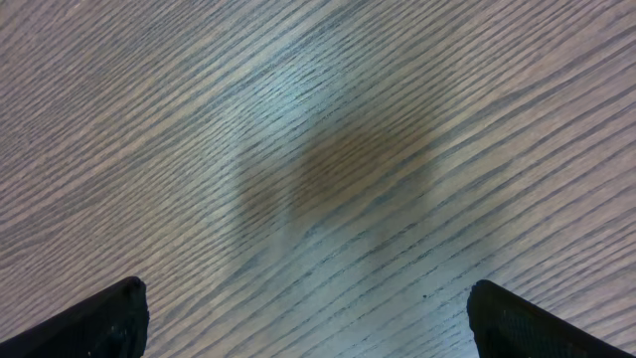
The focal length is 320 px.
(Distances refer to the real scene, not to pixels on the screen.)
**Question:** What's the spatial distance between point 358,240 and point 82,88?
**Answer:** 18.1 cm

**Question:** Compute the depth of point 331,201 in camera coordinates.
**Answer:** 18.3 cm

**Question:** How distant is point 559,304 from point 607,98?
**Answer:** 11.5 cm

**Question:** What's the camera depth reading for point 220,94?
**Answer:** 17.9 cm

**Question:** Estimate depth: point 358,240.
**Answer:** 18.5 cm

